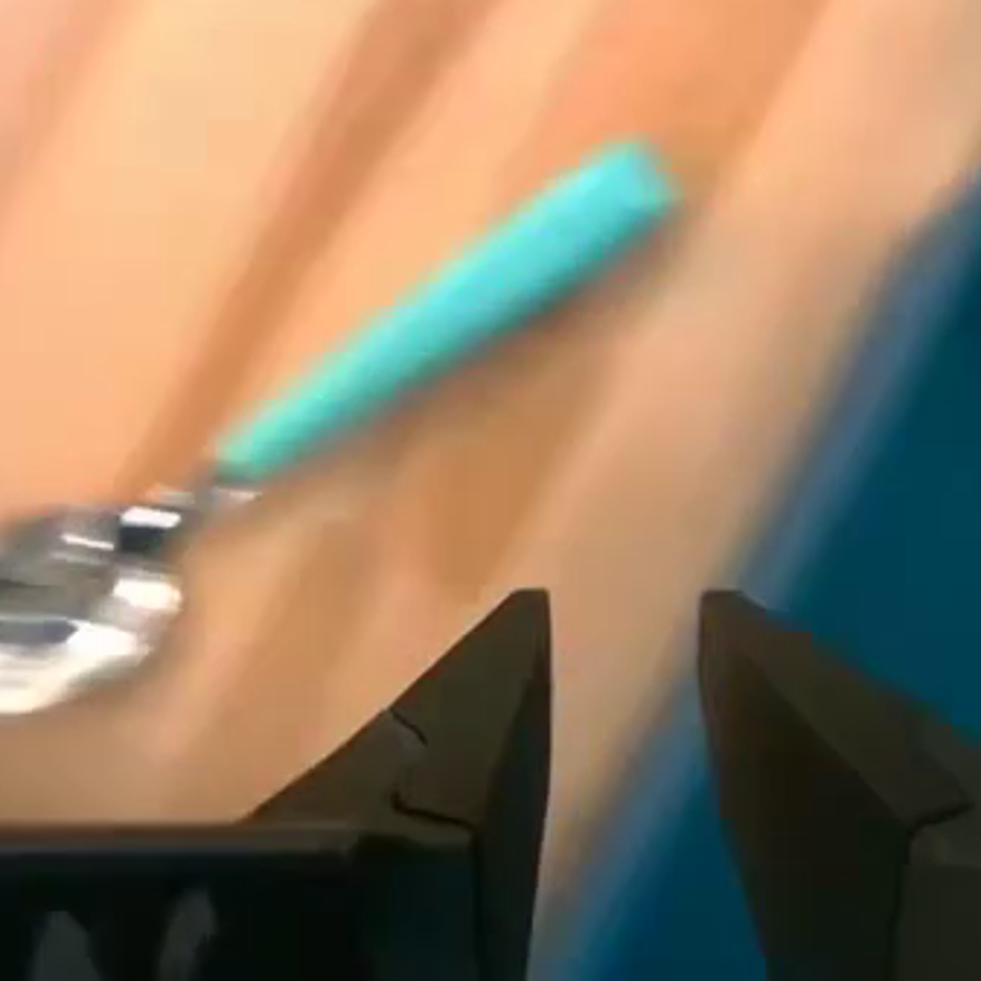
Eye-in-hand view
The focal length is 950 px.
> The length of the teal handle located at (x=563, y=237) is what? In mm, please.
120 millimeters.
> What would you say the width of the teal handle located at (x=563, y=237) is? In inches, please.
0.7 inches.
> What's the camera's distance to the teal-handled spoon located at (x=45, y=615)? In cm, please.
20.8 centimeters.
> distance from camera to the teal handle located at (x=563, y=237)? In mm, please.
203 millimeters.
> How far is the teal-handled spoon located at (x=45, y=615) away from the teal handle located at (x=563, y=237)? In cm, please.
14.2 centimeters.
